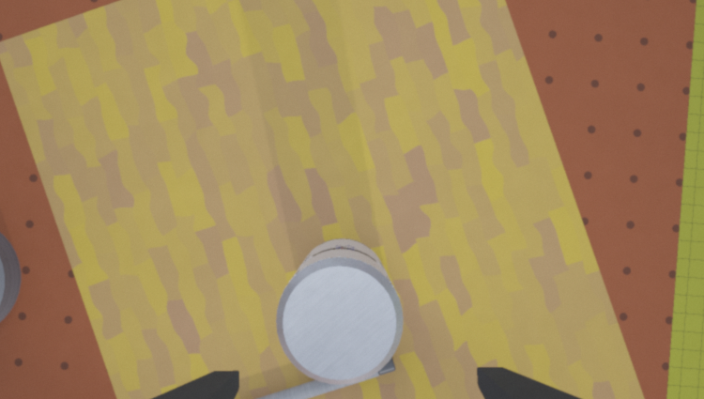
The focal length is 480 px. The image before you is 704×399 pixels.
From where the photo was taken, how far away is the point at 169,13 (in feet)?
1.20

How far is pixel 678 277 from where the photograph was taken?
1087 millimetres

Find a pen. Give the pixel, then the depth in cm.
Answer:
[294, 395], 35.7 cm

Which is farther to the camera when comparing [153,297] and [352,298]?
[153,297]

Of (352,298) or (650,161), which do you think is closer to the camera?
(352,298)

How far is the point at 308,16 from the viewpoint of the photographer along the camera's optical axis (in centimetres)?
36.6

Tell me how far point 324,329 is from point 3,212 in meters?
0.28

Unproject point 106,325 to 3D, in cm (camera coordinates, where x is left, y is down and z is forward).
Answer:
(18.8, 9.6, 36.6)

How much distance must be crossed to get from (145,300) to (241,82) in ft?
0.60

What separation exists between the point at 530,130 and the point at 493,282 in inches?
4.72

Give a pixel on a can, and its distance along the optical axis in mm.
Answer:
(340, 314), 245 mm

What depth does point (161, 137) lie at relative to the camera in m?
0.37

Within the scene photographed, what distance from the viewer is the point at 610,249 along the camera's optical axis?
370 millimetres

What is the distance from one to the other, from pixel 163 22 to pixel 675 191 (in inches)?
16.27

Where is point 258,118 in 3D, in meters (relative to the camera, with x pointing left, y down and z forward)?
(0.072, -0.062, 0.366)

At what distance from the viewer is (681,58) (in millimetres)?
370

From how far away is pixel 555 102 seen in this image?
0.37 meters

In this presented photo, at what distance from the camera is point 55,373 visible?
366mm
